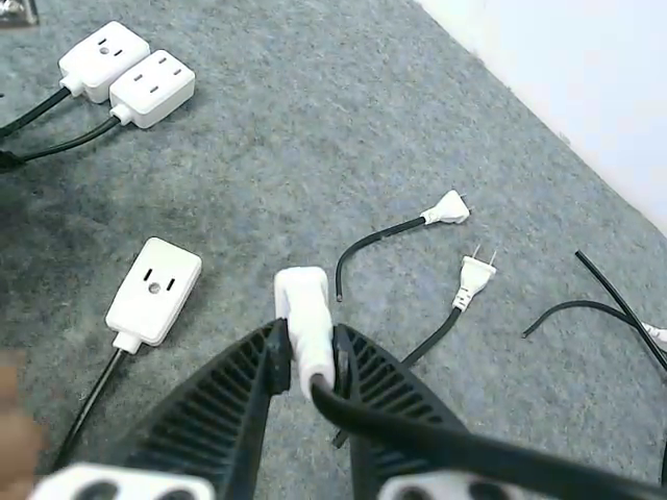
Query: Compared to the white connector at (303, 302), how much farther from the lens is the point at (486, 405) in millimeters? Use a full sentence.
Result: From the camera, the point at (486, 405) is more distant than the white connector at (303, 302) by 162 mm.
